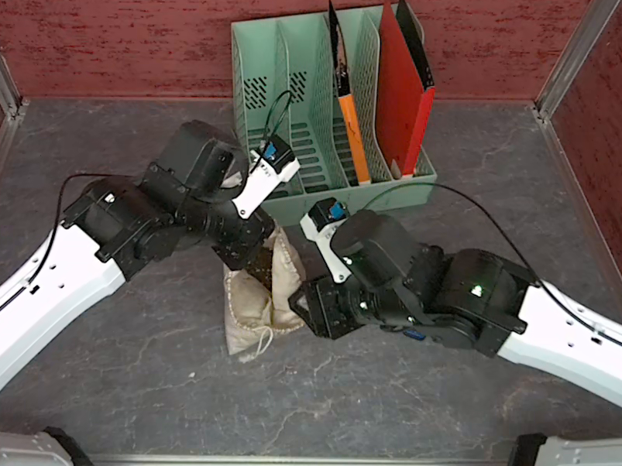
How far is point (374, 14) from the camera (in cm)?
101.0
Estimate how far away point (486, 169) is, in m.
1.13
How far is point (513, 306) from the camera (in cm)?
47.2
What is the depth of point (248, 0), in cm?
106.6
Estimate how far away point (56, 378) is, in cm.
86.0
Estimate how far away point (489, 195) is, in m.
1.09
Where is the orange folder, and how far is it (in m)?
(337, 37), 0.902 m
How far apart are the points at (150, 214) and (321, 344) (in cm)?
52.3
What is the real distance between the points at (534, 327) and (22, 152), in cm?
100.6
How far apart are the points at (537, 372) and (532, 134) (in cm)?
52.0
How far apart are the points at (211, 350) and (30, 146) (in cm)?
58.5
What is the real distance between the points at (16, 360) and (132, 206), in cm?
14.8
